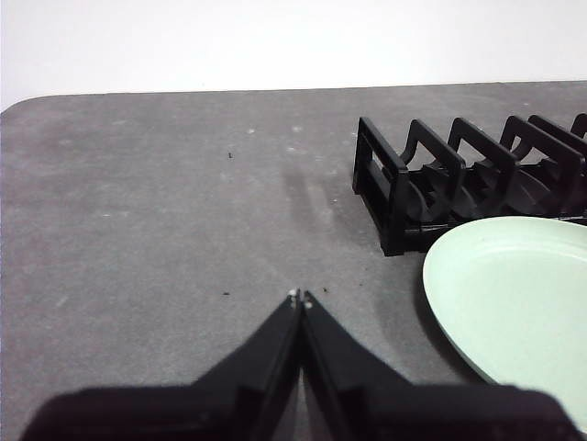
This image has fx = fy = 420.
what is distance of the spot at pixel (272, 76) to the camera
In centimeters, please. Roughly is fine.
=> It's roughly 72 centimeters from the lens.
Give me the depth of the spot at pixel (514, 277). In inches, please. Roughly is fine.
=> Close to 13 inches.
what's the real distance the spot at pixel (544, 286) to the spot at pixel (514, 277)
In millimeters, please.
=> Close to 21 millimeters.
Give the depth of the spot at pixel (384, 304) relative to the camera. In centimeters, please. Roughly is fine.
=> Somewhere near 30 centimeters.
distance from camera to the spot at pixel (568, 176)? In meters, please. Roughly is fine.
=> Its depth is about 0.34 meters.
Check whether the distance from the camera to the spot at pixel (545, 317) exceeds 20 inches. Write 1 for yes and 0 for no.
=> 0
